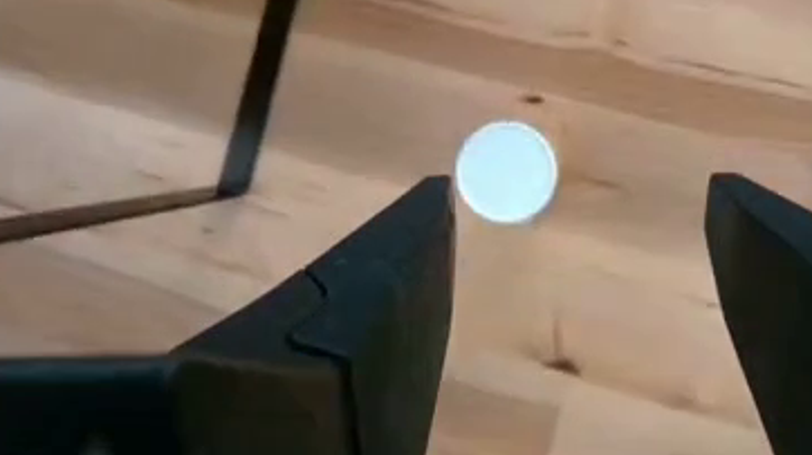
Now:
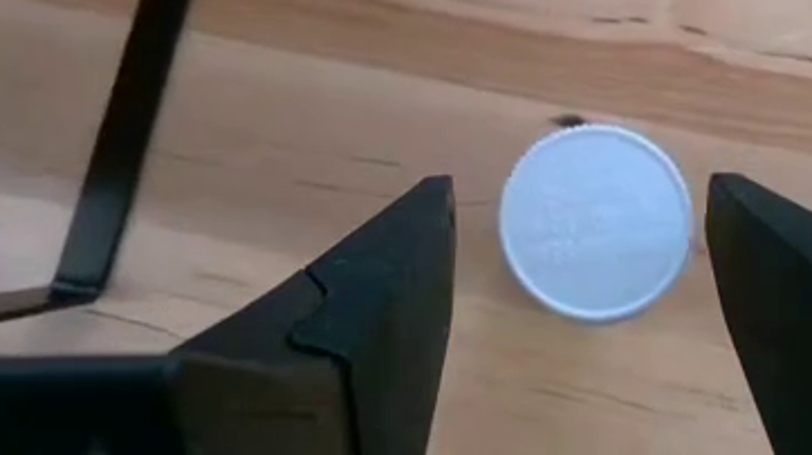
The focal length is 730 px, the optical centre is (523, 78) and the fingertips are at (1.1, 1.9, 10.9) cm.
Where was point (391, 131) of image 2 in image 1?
[419, 101]
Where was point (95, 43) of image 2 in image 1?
[238, 36]
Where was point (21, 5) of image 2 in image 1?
[191, 10]
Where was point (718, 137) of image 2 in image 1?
[631, 115]
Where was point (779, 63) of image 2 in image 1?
[675, 67]
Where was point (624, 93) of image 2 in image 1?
[570, 82]
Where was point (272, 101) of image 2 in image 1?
[346, 78]
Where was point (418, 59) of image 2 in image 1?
[437, 55]
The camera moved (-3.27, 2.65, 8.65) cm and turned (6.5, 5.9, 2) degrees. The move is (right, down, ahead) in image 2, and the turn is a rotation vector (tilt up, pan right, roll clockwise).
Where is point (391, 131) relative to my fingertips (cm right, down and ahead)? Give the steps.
In image 1: (419, 101)
Lens distortion: small
Corrected for the turn = (419, 101) rotated by (-6.5, -5.9, -2) degrees = (342, 191)
Parallax in y = 191 - 131 = 60 px
Pixels from centre = 191 - 78 = 113 px
Depth = (focal length · move down - pixels from centre · move ahead) / parallax = (730 · 2.65 - 113 · 8.65) / 60 = (1934.5 - 977.45) / 60 = 957.05 / 60 = 16.0 cm
Right of the camera = (x - centre x) · depth / focal length = (391 - 523) · 16.0 / 730 = -2.9 cm
Down from the camera = (y - centre y) · depth / focal length = (131 - 78) · 16.0 / 730 = 1.2 cm
From the fingertips = (right, down, depth) - fingertips = (-2.9, 1.2, 16.0) - (1.1, 1.9, 10.9) = (-4.0, -0.7, 5.1) cm
Between the fingers? no
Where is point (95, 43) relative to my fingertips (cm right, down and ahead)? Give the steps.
In image 1: (238, 36)
Lens distortion: small
Corrected for the turn = (238, 36) rotated by (-6.5, -5.9, -2) degrees = (147, 131)
Parallax in y = 131 - 43 = 88 px
Pixels from centre = 131 - 78 = 53 px
Depth = (focal length · move down - pixels from centre · move ahead) / parallax = (730 · 2.65 - 53 · 8.65) / 88 = (1934.5 - 458.45) / 88 = 1476.05 / 88 = 16.8 cm
Right of the camera = (x - centre x) · depth / focal length = (95 - 523) · 16.8 / 730 = -9.8 cm
Down from the camera = (y - centre y) · depth / focal length = (43 - 78) · 16.8 / 730 = -0.8 cm
From the fingertips = (right, down, depth) - fingertips = (-9.8, -0.8, 16.8) - (1.1, 1.9, 10.9) = (-10.9, -2.7, 5.9) cm
Between the fingers? no
